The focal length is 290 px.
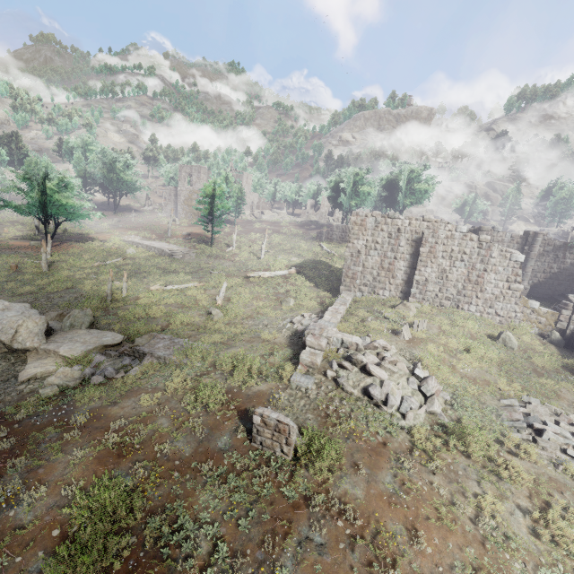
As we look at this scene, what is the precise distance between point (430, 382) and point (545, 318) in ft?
43.5

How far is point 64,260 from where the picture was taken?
1243 inches

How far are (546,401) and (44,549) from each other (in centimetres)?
1715

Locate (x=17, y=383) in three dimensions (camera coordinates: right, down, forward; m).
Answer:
(-10.66, 3.81, 11.35)

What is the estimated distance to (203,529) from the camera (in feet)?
21.7

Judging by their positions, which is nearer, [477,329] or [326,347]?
[326,347]

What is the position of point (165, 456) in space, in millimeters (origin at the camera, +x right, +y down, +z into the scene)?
(-3470, 4828, 8195)

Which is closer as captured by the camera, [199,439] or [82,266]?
[199,439]

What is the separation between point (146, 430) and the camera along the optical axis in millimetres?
8734

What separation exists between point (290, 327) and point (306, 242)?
29513mm

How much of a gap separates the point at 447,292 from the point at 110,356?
20.7 meters

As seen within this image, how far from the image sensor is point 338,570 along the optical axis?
6293 mm

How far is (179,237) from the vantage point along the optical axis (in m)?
47.2

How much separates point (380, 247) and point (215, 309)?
1256cm

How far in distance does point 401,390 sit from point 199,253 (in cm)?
3255

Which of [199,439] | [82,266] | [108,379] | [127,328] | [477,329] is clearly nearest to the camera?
[199,439]

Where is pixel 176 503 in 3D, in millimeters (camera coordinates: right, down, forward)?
(-2735, 5348, 7086)

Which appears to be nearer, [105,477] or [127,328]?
[105,477]

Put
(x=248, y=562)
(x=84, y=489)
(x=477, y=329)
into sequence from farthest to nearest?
(x=477, y=329) → (x=84, y=489) → (x=248, y=562)

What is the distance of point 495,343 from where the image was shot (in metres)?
16.3

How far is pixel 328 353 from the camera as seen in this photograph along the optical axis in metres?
12.6

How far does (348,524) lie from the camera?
716 cm

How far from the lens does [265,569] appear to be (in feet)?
20.2
